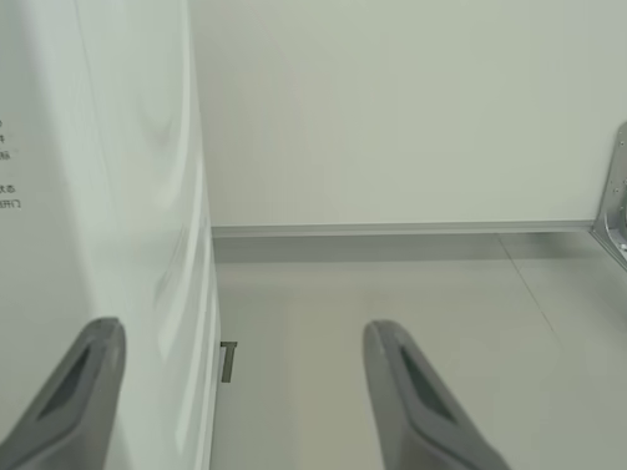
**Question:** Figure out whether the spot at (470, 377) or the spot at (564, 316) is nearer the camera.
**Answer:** spot at (470, 377)

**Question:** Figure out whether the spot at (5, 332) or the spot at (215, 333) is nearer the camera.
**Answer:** spot at (5, 332)

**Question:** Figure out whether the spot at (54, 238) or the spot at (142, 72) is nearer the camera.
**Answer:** spot at (54, 238)

